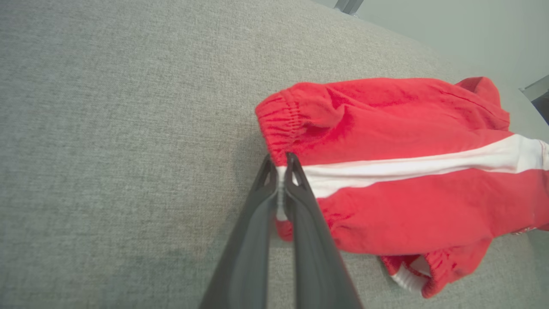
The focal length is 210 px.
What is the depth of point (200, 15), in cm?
18.2
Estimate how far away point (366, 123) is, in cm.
12.9
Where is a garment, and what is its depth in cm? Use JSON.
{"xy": [427, 179], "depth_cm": 14.4}
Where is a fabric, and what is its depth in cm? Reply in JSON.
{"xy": [138, 77], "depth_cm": 13.5}
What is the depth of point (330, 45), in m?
0.225
